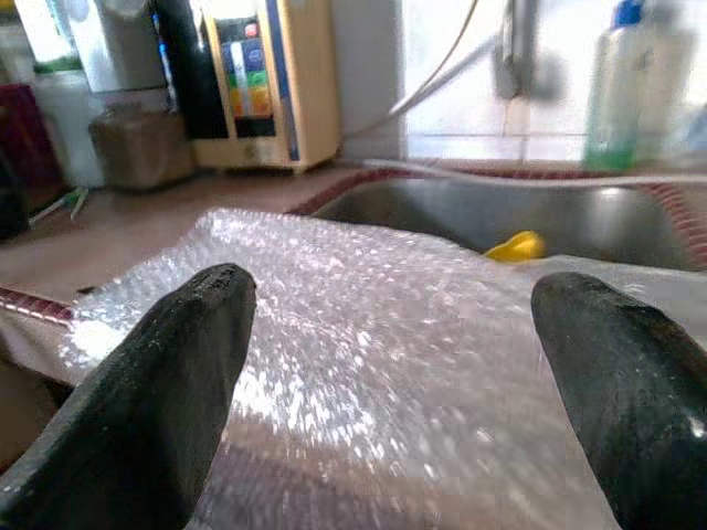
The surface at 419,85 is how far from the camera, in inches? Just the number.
27
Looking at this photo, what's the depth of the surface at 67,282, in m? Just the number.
0.40
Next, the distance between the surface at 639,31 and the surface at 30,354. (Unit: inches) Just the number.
28
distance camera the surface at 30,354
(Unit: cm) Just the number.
38
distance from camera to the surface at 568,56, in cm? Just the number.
60
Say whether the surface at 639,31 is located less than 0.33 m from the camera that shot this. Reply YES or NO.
NO
